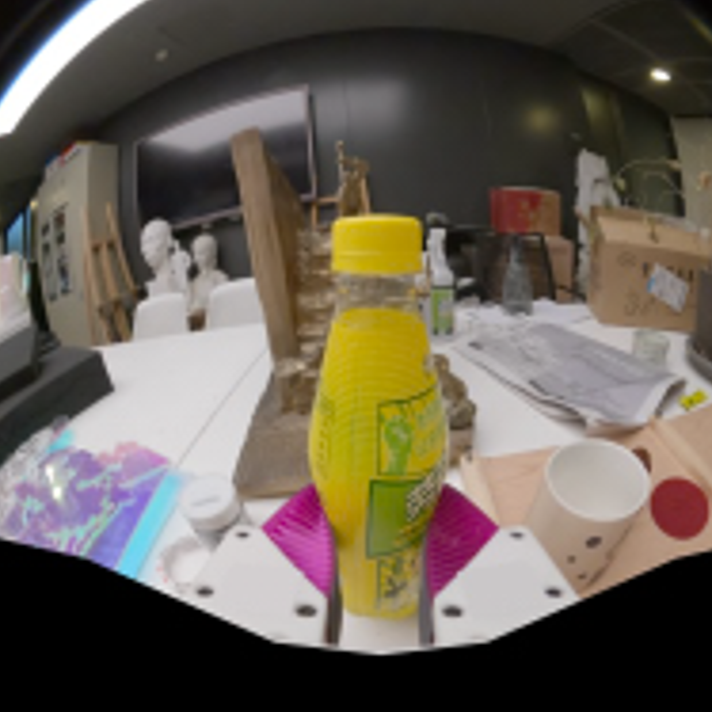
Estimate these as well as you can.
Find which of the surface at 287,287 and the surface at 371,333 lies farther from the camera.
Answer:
surface at 287,287
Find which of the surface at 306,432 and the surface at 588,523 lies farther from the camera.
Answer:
surface at 306,432
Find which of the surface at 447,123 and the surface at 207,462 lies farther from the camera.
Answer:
surface at 447,123
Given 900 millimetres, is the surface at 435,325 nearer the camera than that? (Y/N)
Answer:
Y
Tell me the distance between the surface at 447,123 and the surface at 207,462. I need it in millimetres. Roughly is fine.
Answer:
2491
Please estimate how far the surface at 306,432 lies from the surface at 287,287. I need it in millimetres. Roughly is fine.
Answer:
175
